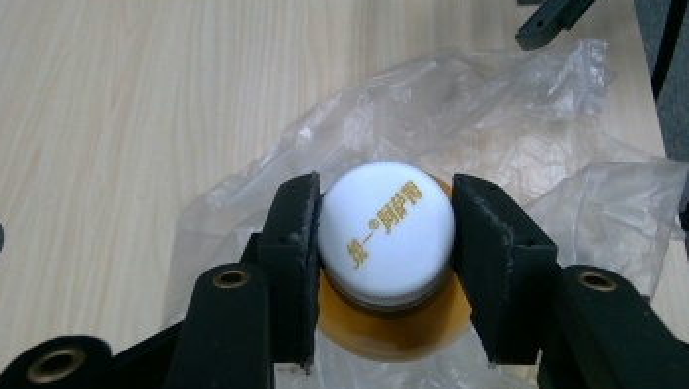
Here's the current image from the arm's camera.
Q: Quick one: the surface at (585, 87) nearer the lens than the white cap near (387, 230)?
A: No
Q: distance camera the surface at (601, 2)
Use cm. Roughly is fine.
A: Roughly 34cm.
Q: Compute the depth of the surface at (2, 190) in camera coordinates. Use cm. Roughly is fine.
A: It's 34cm away.
Q: Straight-line distance, the white cap near (387, 230) to the surface at (472, 115), in cm? Roughly is fine.
A: Looks like 25cm.
Q: Find the distance between the surface at (626, 155) and the camera. Use cm. Roughly is fine.
A: Close to 28cm.
